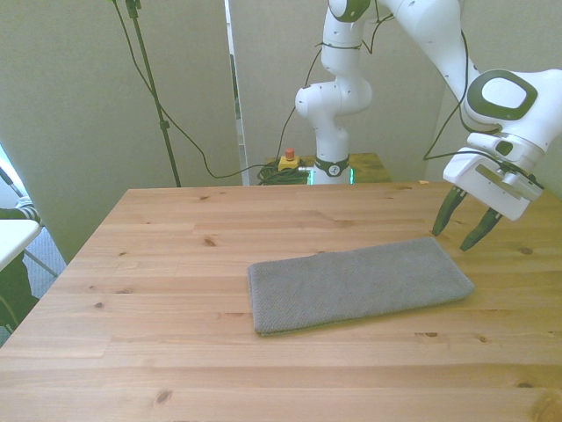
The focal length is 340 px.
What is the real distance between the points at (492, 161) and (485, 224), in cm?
13.8
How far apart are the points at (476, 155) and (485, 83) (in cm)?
13.7
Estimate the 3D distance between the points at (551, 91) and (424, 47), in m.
0.258
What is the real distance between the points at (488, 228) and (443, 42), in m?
0.395
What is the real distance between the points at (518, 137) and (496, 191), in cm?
10.2
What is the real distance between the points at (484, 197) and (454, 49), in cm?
33.2
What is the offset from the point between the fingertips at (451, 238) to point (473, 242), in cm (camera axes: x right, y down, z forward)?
4.4, 0.7, 0.0
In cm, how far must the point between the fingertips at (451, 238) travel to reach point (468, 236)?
4.5
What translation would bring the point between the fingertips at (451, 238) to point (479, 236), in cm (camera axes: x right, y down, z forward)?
5.5, -0.5, -0.2
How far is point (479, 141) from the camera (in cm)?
60.8
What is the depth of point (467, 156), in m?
0.606
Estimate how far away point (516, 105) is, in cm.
59.3
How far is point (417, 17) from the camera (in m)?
0.676
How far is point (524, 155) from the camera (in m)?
0.597
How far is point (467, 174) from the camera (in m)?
0.614
